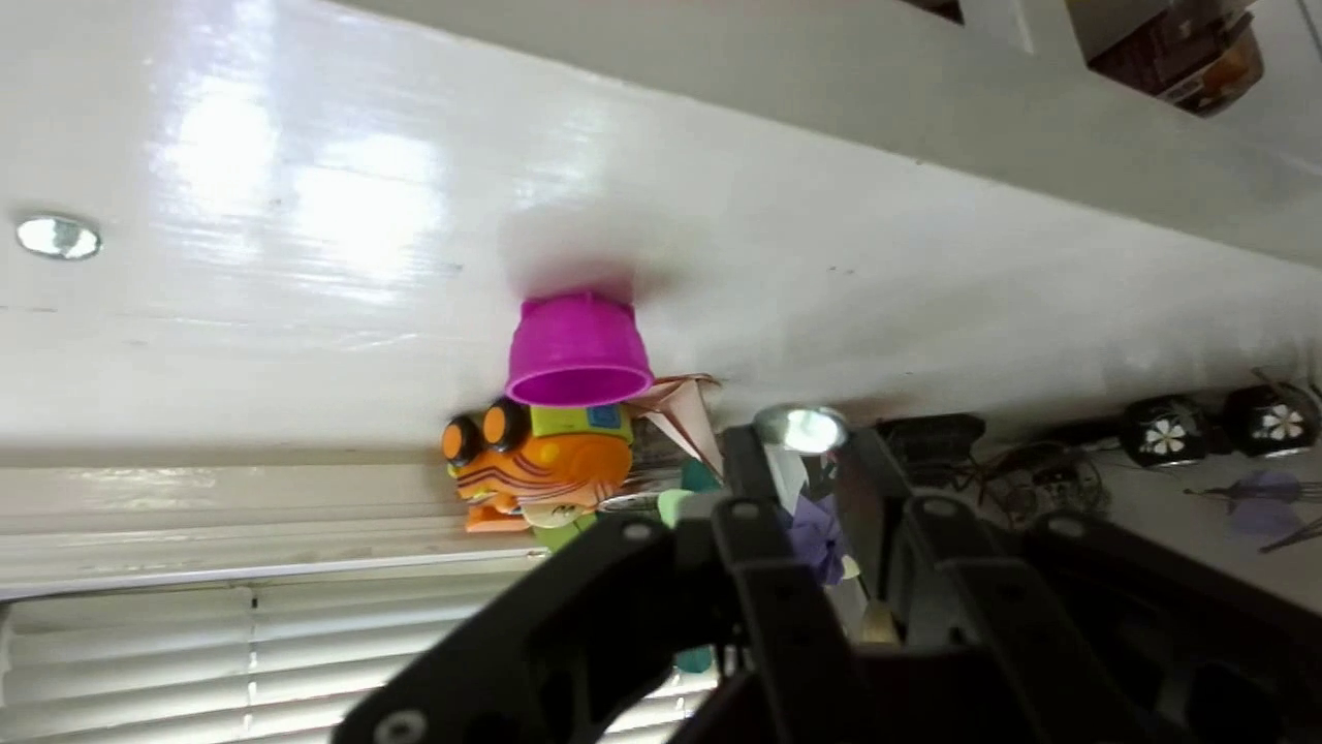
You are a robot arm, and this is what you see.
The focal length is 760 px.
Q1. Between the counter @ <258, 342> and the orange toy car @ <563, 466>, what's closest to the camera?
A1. The counter

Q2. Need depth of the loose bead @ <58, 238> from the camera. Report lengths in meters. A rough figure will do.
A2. 0.21 meters

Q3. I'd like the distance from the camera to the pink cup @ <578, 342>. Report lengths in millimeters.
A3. 280 millimeters

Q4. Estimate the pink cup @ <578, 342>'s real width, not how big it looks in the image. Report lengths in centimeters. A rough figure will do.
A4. 5 centimeters

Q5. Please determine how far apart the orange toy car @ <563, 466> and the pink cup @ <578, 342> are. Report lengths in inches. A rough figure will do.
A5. 6 inches

